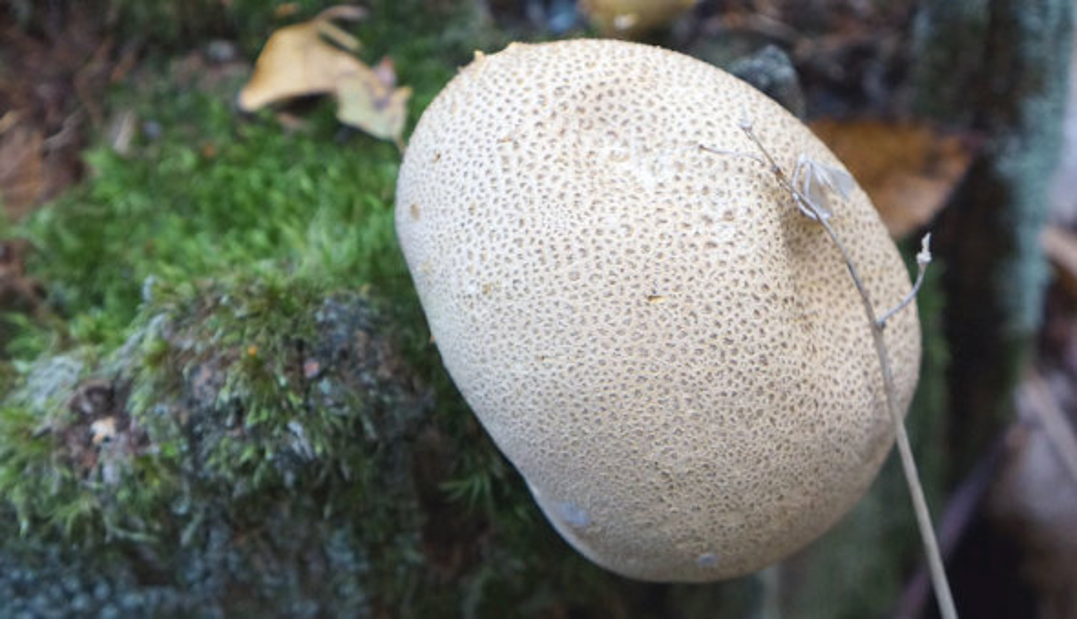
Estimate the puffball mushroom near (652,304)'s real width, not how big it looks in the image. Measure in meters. 0.053 m
